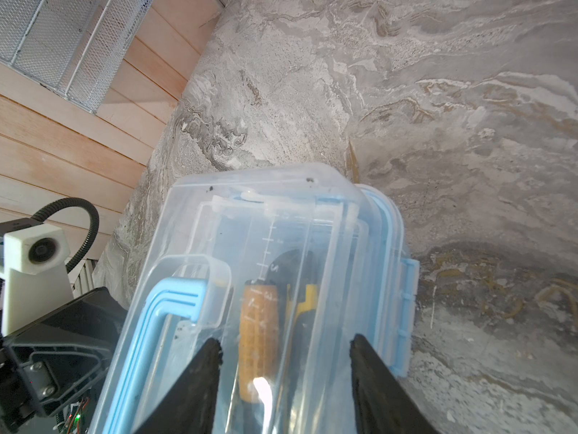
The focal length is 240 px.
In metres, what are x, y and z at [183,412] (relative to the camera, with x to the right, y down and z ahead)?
(-0.027, 0.047, 0.061)

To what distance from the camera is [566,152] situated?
154 millimetres

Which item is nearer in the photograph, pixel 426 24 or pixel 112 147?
pixel 426 24

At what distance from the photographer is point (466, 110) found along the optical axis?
0.193 metres

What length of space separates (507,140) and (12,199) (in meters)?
0.808

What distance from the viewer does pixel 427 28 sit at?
23.4cm

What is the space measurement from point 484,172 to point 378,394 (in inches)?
6.70

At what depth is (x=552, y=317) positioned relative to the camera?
13.7 cm

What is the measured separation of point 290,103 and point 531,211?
10.23 inches

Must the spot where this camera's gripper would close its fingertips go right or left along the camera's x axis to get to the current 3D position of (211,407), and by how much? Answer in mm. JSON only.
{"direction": "left", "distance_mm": 22}

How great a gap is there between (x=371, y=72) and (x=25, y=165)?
683mm

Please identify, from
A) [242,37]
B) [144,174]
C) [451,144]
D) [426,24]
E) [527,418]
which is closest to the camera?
[527,418]

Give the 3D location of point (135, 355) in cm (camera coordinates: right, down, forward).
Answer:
(-9.3, 7.8, 14.3)

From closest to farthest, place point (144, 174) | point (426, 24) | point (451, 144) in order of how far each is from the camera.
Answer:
1. point (451, 144)
2. point (426, 24)
3. point (144, 174)

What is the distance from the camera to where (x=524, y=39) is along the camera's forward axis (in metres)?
0.184

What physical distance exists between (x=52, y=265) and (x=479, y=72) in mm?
380

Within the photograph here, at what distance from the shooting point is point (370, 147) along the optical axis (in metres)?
0.232

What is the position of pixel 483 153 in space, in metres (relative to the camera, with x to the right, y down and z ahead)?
(0.139, -0.043, 0.178)

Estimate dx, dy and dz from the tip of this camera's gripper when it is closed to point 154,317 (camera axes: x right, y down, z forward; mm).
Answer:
(-73, 5, 43)

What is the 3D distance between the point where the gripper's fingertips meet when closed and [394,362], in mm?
59

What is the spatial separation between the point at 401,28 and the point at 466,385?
0.958ft

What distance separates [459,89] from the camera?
0.657ft

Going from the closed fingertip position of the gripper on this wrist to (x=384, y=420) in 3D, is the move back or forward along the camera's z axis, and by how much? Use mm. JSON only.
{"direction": "back", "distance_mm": 28}

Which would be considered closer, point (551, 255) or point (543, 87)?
point (551, 255)

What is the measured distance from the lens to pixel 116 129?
0.567 m

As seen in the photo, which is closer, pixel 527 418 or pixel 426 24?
pixel 527 418

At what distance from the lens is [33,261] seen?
0.187 metres
